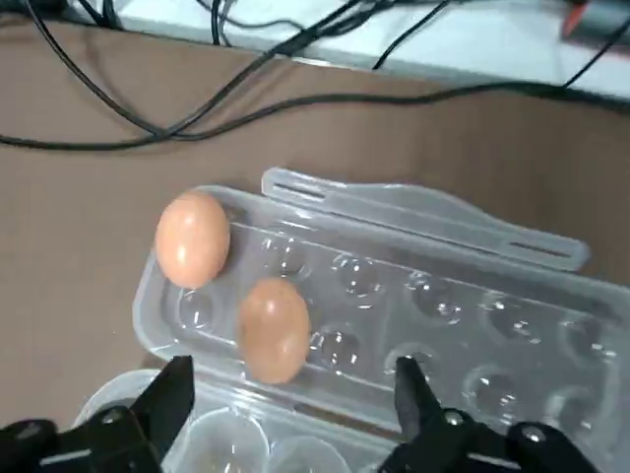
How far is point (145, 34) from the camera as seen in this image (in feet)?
0.936

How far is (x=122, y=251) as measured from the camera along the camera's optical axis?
258mm

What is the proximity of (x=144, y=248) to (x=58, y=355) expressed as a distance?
0.088 meters

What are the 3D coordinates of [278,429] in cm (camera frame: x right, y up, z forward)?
(-2.2, -10.9, 22.1)

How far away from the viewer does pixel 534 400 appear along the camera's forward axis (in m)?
0.221

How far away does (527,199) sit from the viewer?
24.4cm

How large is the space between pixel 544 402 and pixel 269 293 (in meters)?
0.172

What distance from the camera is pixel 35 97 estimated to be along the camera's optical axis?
0.927 ft

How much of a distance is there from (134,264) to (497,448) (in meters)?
0.236

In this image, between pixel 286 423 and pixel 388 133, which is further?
pixel 388 133

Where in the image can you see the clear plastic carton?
(472, 325)

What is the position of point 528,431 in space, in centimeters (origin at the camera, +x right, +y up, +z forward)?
(5.1, -4.6, 9.2)

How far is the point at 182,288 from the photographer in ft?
0.799

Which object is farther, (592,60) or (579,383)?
(592,60)

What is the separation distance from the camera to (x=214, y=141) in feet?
0.876

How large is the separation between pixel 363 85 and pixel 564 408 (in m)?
0.238

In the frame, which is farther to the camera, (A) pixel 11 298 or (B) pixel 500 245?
(A) pixel 11 298

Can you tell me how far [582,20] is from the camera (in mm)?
243
